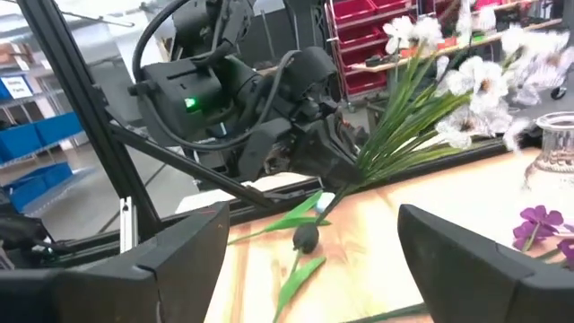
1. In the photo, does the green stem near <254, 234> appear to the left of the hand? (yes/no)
Yes.
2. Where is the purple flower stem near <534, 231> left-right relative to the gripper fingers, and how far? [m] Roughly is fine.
Right by 0.26 m.
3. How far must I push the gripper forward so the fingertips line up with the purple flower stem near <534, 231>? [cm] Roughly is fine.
~18 cm.
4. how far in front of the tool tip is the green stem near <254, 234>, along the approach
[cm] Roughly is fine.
~33 cm.
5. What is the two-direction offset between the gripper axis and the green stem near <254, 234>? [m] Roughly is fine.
Left by 0.07 m; down by 0.23 m.
